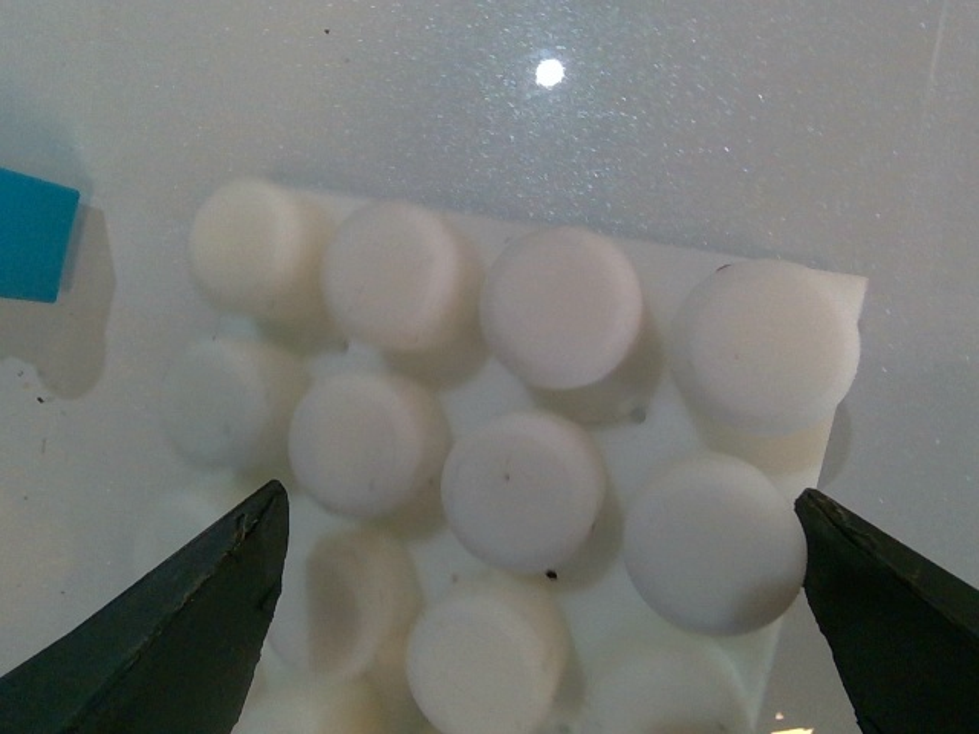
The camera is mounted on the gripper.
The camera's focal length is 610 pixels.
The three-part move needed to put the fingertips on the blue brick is 124 mm to the left, 29 mm up and 79 mm forward.
